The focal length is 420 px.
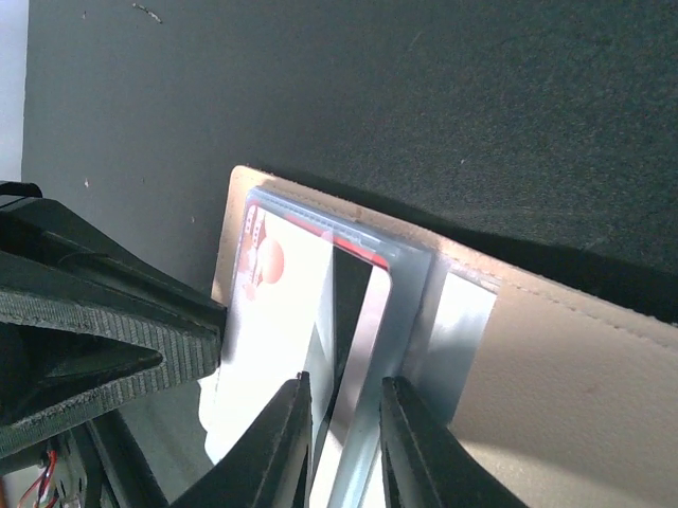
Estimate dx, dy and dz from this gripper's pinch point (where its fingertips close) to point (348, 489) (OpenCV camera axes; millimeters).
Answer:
(0, 23, 4)

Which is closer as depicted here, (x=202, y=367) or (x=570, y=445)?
(x=570, y=445)

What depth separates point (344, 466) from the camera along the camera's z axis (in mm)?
97

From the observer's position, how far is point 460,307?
87mm

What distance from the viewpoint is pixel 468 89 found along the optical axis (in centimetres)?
8.6

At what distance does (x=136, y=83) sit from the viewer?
8.48 inches

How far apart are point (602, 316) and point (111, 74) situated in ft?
0.896

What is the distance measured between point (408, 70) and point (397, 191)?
28mm

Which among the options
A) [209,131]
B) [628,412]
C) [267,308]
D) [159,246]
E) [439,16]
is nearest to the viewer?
[628,412]

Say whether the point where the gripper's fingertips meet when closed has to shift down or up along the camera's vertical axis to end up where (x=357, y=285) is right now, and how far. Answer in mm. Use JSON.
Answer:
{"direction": "up", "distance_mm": 27}

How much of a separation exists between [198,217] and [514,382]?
0.439 feet

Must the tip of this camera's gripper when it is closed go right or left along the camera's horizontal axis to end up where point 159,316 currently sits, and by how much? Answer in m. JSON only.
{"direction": "left", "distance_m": 0.053}

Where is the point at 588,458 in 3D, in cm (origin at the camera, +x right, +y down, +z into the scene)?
(4.4, 3.6, 7.2)

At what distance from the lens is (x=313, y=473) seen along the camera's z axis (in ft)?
0.336

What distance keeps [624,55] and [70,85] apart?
35.7 cm

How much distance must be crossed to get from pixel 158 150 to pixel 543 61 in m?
0.174

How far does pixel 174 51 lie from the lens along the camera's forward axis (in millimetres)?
183

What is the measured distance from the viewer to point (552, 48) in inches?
2.94

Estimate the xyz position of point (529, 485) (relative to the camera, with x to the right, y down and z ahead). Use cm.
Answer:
(3.7, 4.4, 7.9)

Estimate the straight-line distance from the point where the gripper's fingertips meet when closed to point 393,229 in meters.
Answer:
0.041

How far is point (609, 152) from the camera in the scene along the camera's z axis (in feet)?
0.226

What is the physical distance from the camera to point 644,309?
0.066 m

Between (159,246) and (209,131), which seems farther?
(159,246)

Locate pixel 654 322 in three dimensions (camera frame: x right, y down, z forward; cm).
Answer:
(5.1, 1.1, 6.5)

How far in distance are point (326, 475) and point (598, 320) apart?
70mm

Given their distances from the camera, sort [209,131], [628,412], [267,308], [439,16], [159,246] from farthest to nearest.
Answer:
1. [159,246]
2. [209,131]
3. [267,308]
4. [439,16]
5. [628,412]
